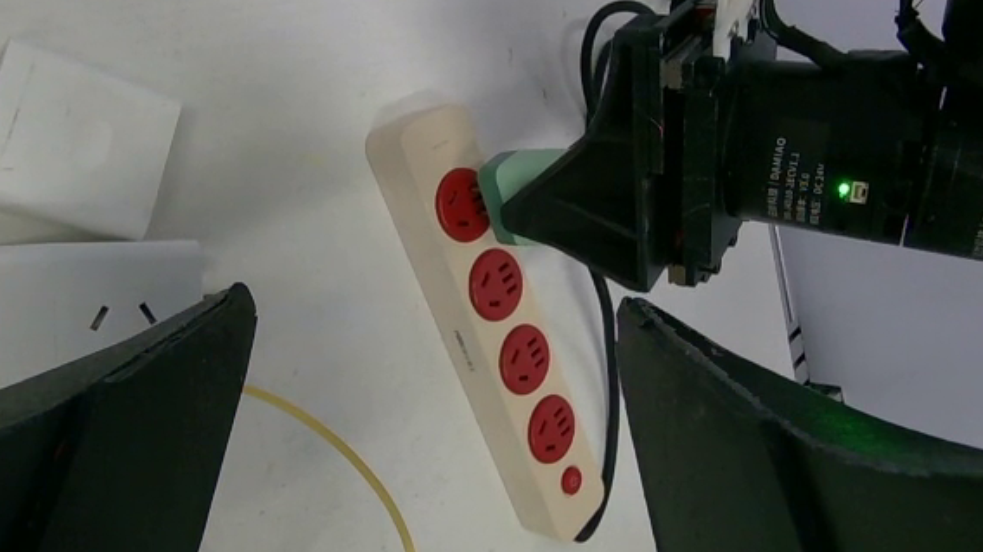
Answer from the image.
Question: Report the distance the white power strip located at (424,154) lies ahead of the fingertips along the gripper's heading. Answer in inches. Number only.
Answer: 5.9

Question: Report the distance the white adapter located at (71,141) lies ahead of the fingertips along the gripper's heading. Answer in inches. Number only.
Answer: 3.1

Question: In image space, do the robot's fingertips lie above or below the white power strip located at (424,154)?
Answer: below

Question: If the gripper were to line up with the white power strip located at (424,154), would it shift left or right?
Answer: left

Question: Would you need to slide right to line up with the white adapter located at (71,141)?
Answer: no

